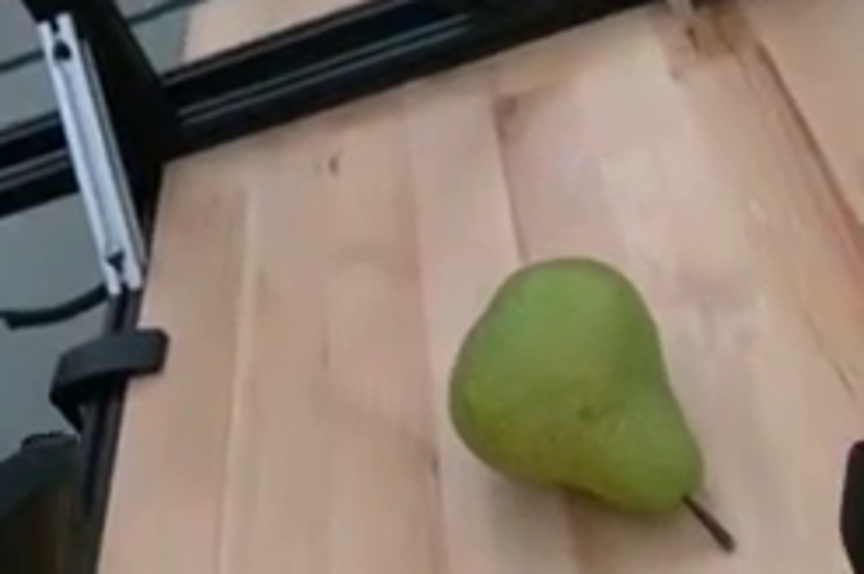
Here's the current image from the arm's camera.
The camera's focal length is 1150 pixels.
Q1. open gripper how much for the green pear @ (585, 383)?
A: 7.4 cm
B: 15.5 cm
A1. A

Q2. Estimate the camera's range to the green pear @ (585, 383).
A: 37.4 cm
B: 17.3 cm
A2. A

